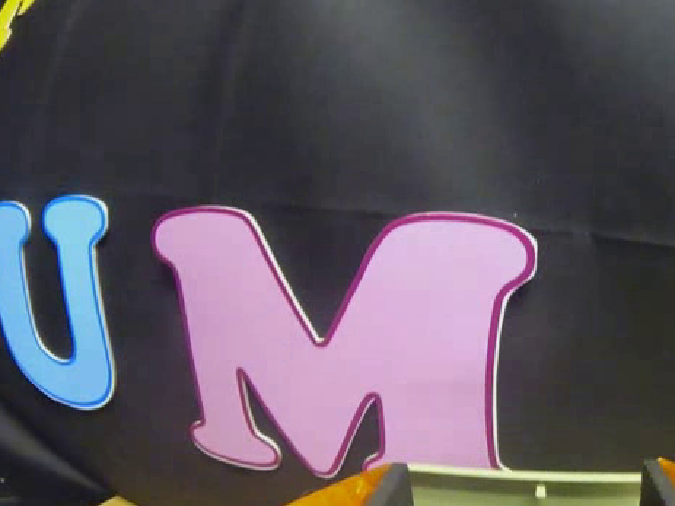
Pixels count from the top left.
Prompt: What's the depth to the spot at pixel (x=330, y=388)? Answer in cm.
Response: 38.8

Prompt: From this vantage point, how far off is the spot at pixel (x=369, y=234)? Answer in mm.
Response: 351

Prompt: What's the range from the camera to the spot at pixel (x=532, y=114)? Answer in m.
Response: 0.295

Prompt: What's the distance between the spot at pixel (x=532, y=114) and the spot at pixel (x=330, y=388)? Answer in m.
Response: 0.294

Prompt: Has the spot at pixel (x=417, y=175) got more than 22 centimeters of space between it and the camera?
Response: Yes

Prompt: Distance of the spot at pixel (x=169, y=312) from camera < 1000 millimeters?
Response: Yes

